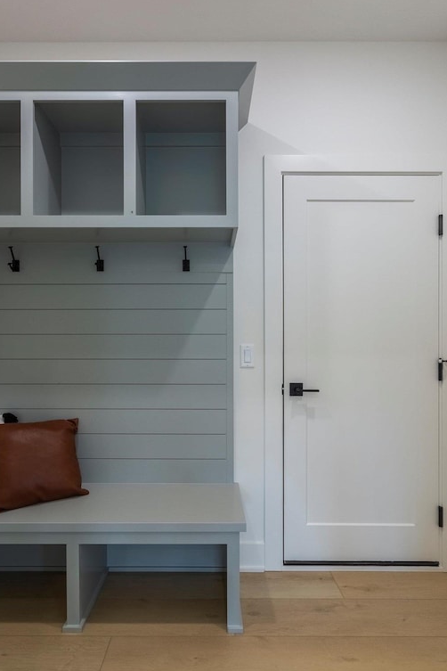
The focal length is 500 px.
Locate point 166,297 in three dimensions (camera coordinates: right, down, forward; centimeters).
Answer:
(-30, -21, 269)

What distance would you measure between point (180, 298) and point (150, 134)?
0.88 metres

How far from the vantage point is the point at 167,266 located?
2690 mm

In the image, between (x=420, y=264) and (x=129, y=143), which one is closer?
(x=129, y=143)

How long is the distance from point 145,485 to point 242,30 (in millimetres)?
2425

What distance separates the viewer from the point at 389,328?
2.73 m

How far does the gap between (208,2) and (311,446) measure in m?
2.27

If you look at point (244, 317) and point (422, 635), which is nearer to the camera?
point (422, 635)

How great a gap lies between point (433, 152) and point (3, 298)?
2.44 metres

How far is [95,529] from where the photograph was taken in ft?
6.99

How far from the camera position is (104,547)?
8.63ft

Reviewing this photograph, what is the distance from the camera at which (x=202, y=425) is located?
8.82 feet

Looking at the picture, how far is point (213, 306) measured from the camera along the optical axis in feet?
8.87

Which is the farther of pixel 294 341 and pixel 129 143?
pixel 294 341

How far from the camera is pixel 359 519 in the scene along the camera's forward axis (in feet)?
8.92

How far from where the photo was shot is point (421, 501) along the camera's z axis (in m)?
2.72

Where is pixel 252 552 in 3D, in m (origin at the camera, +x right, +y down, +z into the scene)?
(0.16, 1.18, 2.69)

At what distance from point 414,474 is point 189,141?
2.17m

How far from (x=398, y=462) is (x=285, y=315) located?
3.32 feet

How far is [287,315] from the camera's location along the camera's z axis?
2715 millimetres

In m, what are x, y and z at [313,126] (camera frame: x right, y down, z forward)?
(0.49, -1.12, 2.72)
